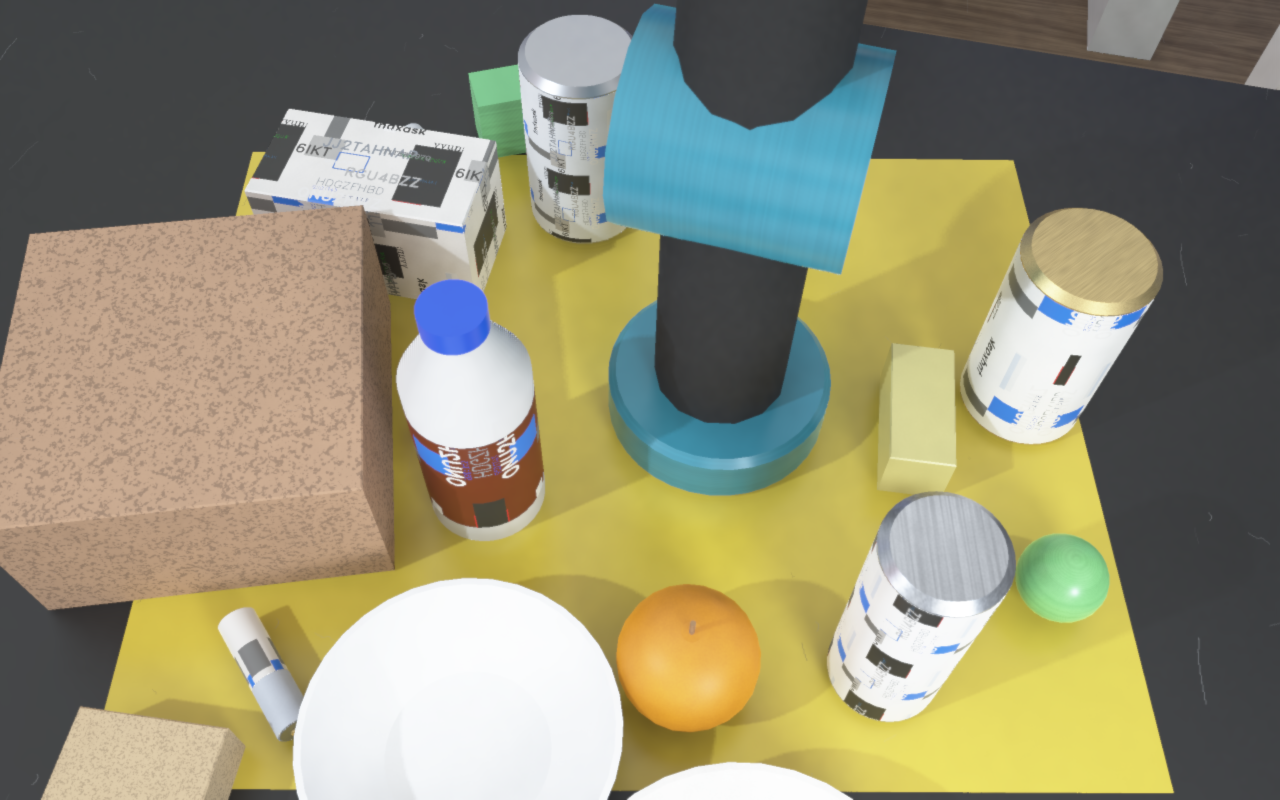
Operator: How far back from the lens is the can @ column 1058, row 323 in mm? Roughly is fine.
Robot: I'd estimate 524 mm.
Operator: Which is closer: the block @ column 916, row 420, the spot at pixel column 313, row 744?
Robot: The spot at pixel column 313, row 744 is nearer.
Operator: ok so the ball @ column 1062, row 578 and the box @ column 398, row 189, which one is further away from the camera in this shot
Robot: The box sits farther back.
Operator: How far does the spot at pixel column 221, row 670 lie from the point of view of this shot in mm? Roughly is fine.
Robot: It's 535 mm away.
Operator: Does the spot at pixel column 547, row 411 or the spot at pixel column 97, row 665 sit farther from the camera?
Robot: The spot at pixel column 547, row 411 is the more distant one.
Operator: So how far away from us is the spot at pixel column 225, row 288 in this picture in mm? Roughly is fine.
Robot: Close to 554 mm.
